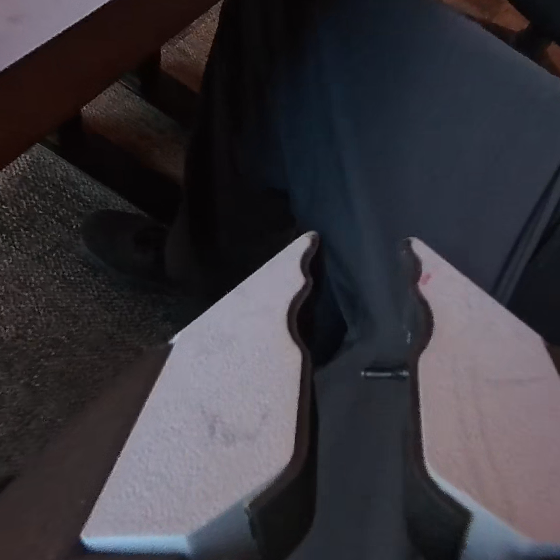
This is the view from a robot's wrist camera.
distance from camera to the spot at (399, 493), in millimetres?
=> Roughly 212 mm.
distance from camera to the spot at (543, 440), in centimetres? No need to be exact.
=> The spot at (543, 440) sits about 7 cm away.
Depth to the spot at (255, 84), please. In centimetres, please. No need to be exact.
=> I'd estimate 40 cm.
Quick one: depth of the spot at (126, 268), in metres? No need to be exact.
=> Approximately 0.82 m.
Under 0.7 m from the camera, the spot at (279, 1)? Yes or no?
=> Yes
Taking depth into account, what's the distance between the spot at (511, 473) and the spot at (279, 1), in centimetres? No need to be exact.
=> Around 37 cm, point to point.
